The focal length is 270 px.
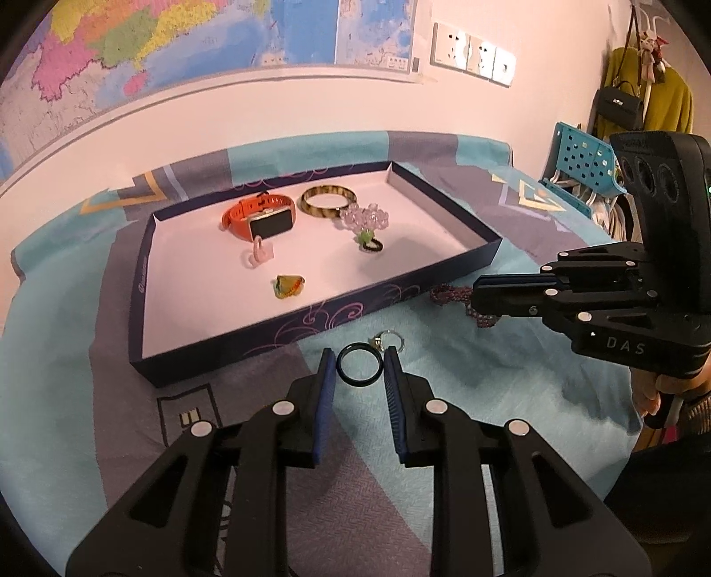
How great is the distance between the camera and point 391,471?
0.389ft

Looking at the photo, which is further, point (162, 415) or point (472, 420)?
point (162, 415)

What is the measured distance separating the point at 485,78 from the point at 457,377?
588mm

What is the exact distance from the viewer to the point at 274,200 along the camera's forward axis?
27.3 centimetres

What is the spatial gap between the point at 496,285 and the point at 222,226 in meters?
0.251

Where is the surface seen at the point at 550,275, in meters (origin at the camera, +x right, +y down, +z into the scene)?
(0.113, -0.007, 0.131)

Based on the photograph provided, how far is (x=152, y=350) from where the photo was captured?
14.2 centimetres

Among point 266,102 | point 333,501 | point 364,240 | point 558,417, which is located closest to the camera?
point 333,501

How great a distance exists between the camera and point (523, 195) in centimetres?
38.2

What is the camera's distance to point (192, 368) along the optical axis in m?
0.136

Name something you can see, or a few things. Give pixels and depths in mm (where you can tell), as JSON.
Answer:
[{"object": "blue chair", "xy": [582, 164]}, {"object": "dark green ring", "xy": [359, 365]}, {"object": "navy tray", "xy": [311, 320], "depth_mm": 161}, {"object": "brown bangle", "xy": [328, 202]}, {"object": "clear bead bracelet", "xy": [367, 219]}, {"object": "orange watch", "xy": [262, 218], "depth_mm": 225}]

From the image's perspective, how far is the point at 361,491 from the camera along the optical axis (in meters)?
0.110

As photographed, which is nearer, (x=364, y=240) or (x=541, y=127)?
(x=364, y=240)

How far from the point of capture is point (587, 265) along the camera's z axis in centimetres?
12.3

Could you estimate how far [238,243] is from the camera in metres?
0.233

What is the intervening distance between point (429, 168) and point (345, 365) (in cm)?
34.1

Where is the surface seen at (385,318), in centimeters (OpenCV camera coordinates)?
(2.0, 2.3, 19.1)

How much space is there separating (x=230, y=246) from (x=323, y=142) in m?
0.232
